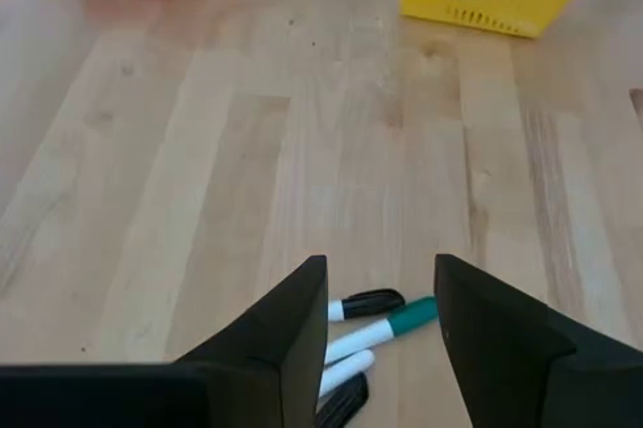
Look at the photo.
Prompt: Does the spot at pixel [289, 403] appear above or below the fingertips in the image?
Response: below

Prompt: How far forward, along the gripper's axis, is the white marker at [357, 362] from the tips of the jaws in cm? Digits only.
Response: 9.9

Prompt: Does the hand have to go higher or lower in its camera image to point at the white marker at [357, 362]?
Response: down

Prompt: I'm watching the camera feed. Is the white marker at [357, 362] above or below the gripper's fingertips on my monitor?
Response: below

